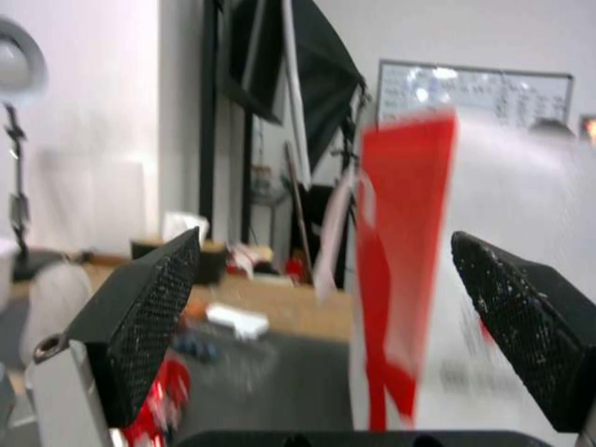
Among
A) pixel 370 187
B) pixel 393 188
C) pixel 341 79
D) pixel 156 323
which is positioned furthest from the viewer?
pixel 341 79

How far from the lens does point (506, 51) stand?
2.317 m

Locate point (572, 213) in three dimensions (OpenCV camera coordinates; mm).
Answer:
(157, -4, 169)

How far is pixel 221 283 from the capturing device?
0.801 meters

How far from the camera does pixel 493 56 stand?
91.80 inches

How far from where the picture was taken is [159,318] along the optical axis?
8.8 centimetres

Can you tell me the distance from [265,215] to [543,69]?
2333 millimetres

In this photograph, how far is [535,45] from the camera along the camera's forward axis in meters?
2.290

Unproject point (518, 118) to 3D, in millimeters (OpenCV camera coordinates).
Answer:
(1737, -618, 2317)

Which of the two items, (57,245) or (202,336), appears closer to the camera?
(202,336)

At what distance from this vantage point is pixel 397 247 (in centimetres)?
20.8

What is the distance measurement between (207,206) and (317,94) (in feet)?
2.084

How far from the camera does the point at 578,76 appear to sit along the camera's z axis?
2280 millimetres

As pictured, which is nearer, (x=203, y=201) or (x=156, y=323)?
(x=156, y=323)

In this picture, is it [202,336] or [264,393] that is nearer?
[264,393]

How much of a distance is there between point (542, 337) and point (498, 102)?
109.93 inches

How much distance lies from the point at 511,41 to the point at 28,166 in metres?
3.004

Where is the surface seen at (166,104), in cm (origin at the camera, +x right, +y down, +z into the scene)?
(-38.1, -25.9, 86.4)

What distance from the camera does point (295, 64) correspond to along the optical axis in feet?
4.025

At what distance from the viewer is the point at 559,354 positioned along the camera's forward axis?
0.234ft

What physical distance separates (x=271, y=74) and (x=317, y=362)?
1.041 meters

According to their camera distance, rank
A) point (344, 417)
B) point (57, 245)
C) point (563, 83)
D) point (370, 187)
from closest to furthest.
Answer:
point (370, 187) < point (344, 417) < point (57, 245) < point (563, 83)

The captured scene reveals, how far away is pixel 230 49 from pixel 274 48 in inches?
19.50
